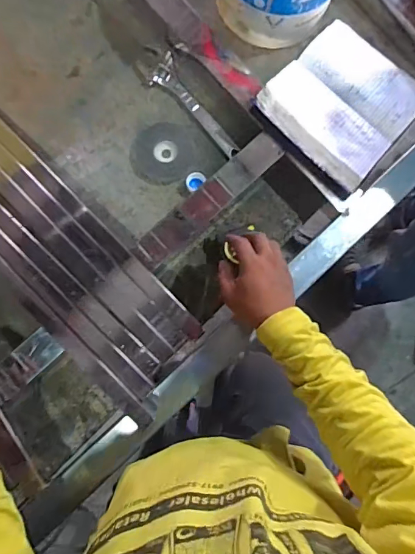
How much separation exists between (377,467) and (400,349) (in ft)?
3.964

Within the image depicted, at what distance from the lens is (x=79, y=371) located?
2.139ft

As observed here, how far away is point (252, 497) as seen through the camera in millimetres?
350

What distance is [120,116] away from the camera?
0.705 meters

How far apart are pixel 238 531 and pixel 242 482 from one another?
72mm

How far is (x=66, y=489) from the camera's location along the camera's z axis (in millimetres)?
583

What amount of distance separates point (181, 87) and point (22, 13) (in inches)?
12.12

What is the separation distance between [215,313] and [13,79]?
0.520 metres

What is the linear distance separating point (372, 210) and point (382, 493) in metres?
0.421

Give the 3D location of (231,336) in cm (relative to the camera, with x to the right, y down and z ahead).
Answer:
(4.3, 10.7, 73.7)

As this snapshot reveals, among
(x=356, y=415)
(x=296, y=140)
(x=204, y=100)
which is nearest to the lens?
(x=356, y=415)

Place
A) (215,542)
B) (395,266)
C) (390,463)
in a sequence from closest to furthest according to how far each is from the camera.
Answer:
(215,542) → (390,463) → (395,266)

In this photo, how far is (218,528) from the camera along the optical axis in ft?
1.060

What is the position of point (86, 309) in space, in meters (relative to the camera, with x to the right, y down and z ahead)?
(-0.175, 0.047, 0.601)

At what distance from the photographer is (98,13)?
2.391 ft

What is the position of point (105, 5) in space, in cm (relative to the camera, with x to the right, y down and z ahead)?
(-17.6, -47.0, 72.3)

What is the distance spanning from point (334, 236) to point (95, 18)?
0.559 m

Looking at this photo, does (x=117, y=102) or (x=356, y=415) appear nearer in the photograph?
(x=356, y=415)

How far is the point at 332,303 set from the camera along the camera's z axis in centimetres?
138.4

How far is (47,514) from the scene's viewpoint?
0.570m

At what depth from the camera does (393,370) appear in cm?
148.8

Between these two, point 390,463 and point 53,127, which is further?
point 53,127
